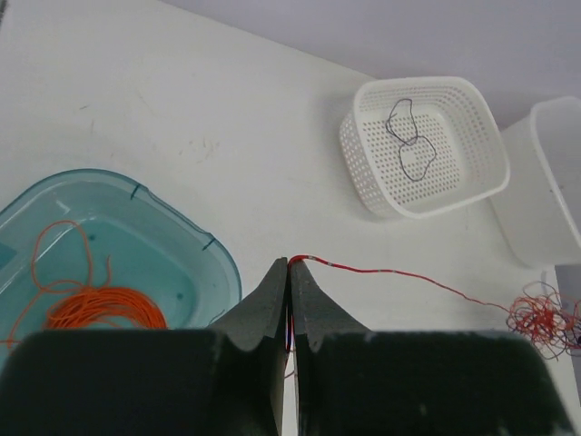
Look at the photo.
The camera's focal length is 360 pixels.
Relative to the camera, is pixel (377, 158) farther off than pixel (150, 73)?
(A) Yes
(B) No
A
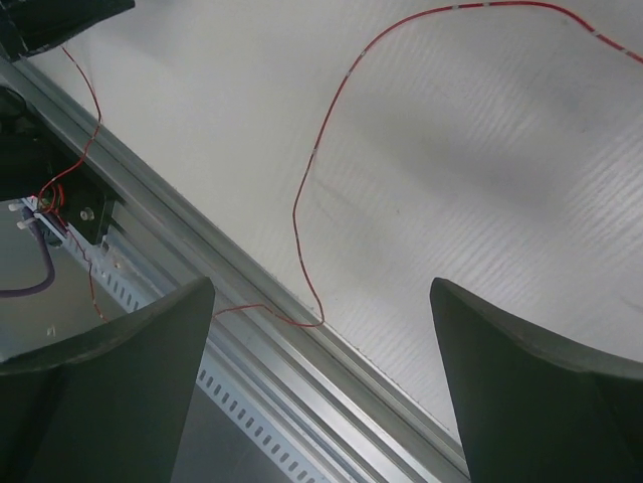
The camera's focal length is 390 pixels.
Relative to the camera, is pixel (609, 301) farther off than pixel (290, 130)?
(A) No
(B) Yes
A
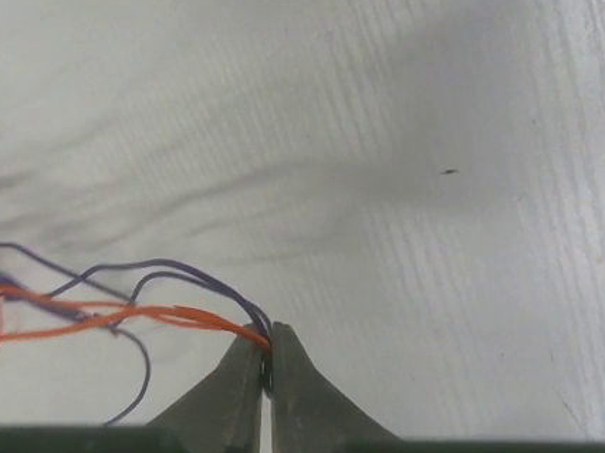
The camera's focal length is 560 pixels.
Relative to the camera, is pixel (195, 205) farther off than pixel (556, 7)?
(A) No
(B) Yes
B
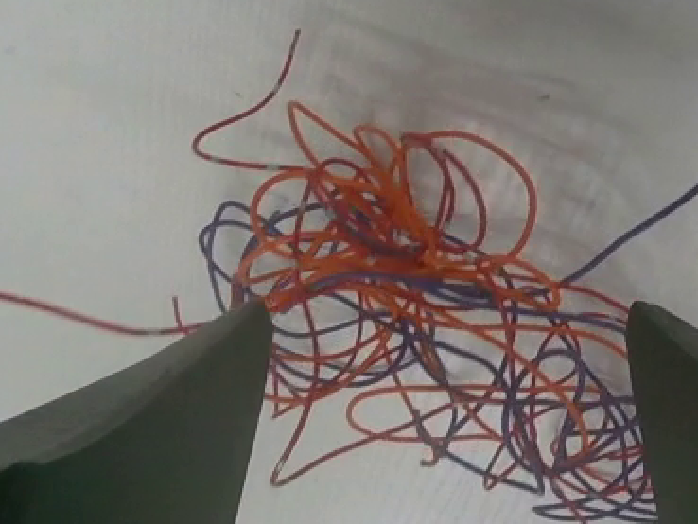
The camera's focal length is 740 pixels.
Relative to the camera, is pixel (167, 25) farther off than pixel (558, 53)?
(A) Yes
(B) No
A
